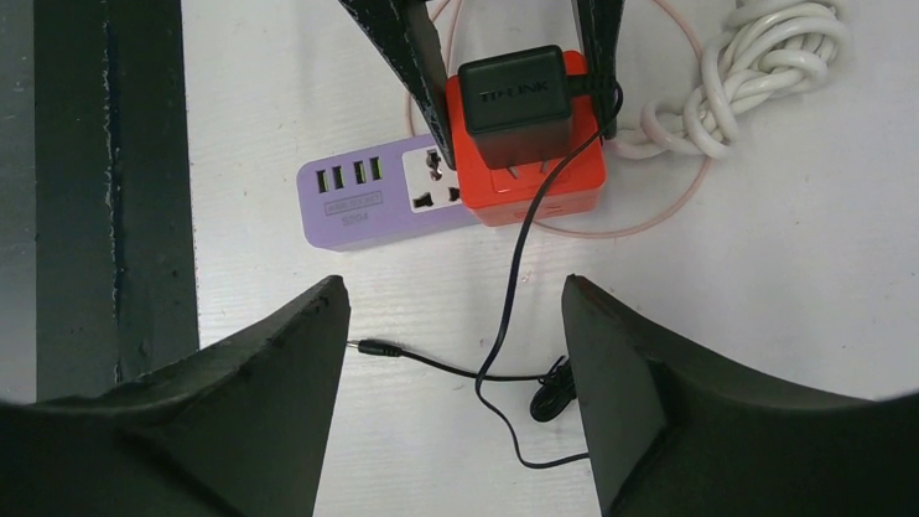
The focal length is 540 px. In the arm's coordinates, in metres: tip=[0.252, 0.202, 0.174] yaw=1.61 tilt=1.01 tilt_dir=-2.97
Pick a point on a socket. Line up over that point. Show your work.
Socket: pixel (378, 194)
Spot straight below the gripper: (514, 283)
Offset right in the image ≈ -0.068 m
Offset up in the image ≈ 0.048 m
Image right, in the arm's axes = (cos(yaw), sin(yaw)) = (cos(1.61), sin(1.61)) = (-0.039, 0.999)
Image up, in the arm's axes = (-sin(yaw), cos(yaw)) = (-0.999, -0.039)
Move = offset right × image right + offset up × image up = -0.068 × (-0.039, 0.999) + 0.048 × (-0.999, -0.039) = (-0.045, -0.070) m
New position = tip + move = (0.252, 0.202) + (-0.045, -0.070) = (0.207, 0.132) m
Length of the move = √((-0.045)² + (-0.070)²) = 0.083 m
Lined up already (within 0.02 m)? 0.083 ≥ 0.02, so no
